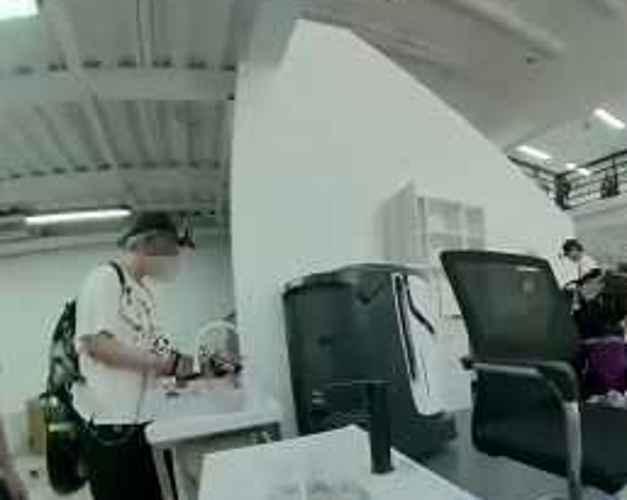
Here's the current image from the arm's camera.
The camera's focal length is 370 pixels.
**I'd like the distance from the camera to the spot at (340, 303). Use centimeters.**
171.3cm

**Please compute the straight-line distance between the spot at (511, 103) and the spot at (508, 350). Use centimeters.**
740.6cm

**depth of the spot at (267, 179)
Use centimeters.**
230.0cm

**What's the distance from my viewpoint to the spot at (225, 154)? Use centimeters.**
387.7cm

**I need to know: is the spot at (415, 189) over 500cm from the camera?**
no

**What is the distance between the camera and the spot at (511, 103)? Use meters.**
6.704m

